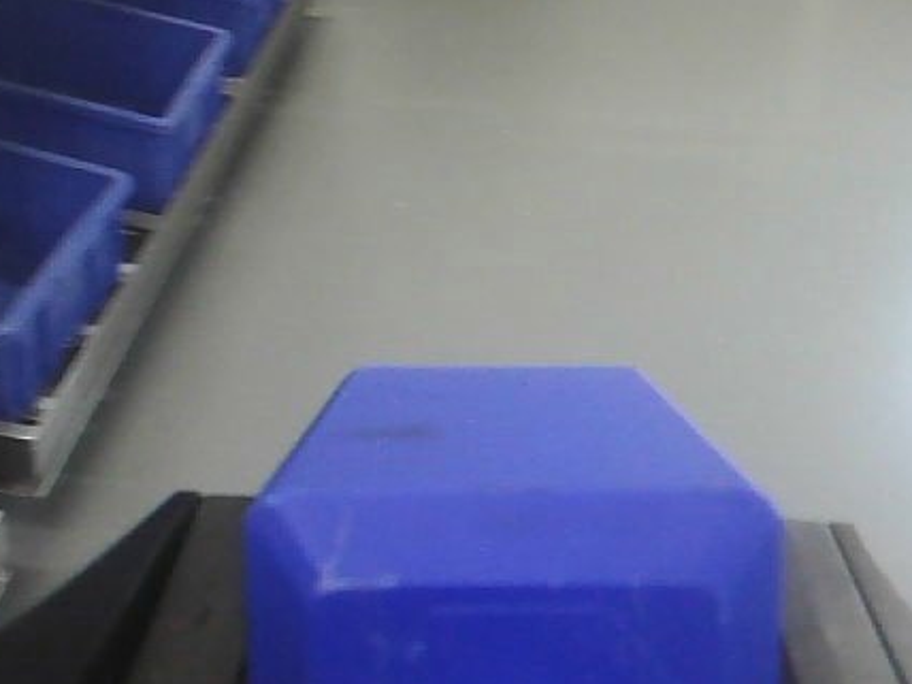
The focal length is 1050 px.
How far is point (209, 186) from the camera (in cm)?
180.7
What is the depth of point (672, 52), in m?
2.71
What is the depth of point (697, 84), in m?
2.56
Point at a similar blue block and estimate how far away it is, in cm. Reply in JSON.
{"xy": [516, 574], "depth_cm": 8.1}
